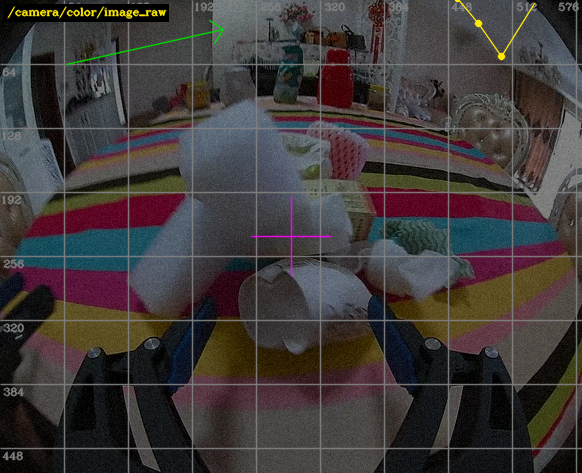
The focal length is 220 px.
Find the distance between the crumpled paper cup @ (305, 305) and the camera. 10.2 centimeters
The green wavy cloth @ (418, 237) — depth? 17.4 centimeters
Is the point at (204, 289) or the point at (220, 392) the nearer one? the point at (220, 392)
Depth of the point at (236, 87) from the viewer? 58.3 centimeters
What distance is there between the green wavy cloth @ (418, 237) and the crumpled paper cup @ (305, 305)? 13.0 centimeters
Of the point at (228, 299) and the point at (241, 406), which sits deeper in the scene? the point at (228, 299)
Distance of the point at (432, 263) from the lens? 13.2 centimeters
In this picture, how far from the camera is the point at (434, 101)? 251.4 centimeters
